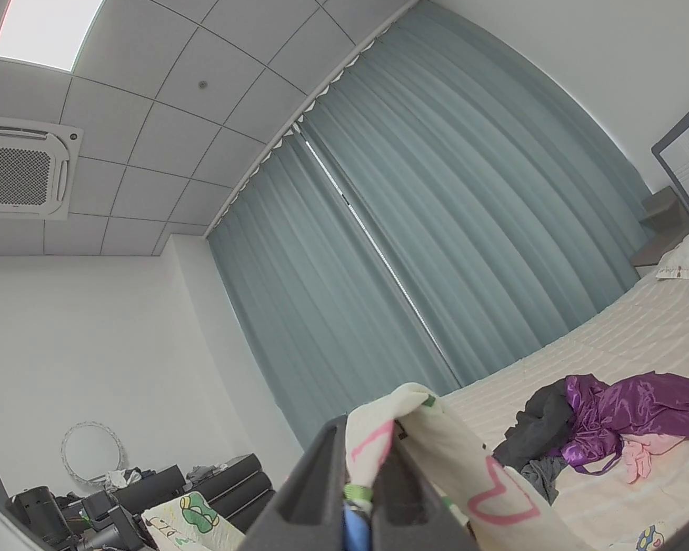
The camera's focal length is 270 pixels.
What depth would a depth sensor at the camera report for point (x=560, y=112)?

It's roughly 1.23 m from the lens.

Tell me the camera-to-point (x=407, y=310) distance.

About 1.79 m from the camera.

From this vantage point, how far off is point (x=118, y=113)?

About 1.38 m.

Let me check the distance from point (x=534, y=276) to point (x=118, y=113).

roughly 2.90 m

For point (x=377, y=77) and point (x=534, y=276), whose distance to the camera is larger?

Point (x=377, y=77), by depth.

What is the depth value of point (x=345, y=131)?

It's 2.03 m away.

